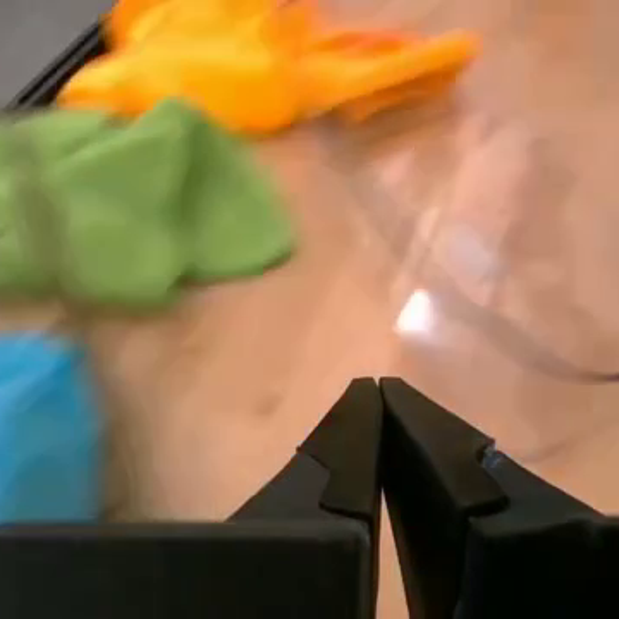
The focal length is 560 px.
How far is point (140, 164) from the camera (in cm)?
31.2
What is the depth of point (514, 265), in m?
0.323
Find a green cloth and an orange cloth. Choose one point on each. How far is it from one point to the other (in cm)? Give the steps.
Green cloth: at (86, 207), depth ≈ 29.5 cm
Orange cloth: at (246, 57), depth ≈ 40.0 cm
Difference across the image ≈ 14.7 cm
Depth difference = 40.0 − 29.5 = 10.5 cm
Straight-line distance = √(difference across the image² + depth difference²) = √(14.7² + 10.5²) = 18.1 cm
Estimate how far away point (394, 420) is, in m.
0.087
